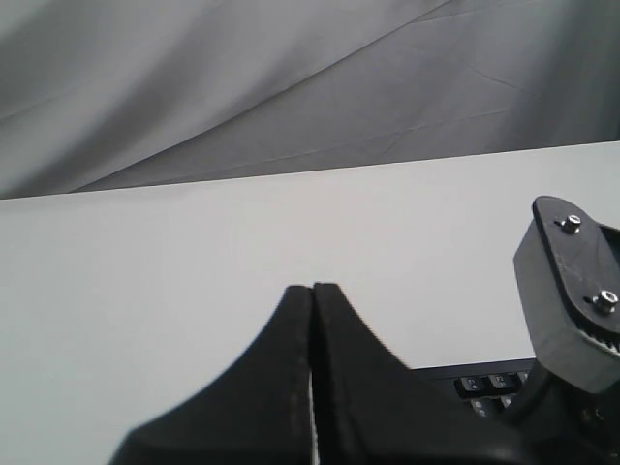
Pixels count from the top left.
1. Need to know: does aligning with the keyboard at 484,383 require a leftward move of the jaws?
No
2. tcp to the keyboard at 484,383 along the approach axis, how far
Answer in centimeters. Round it.
15 cm
3. Which direction, up or down in its own view, must the hand go to point right at the keyboard at 484,383?
Down
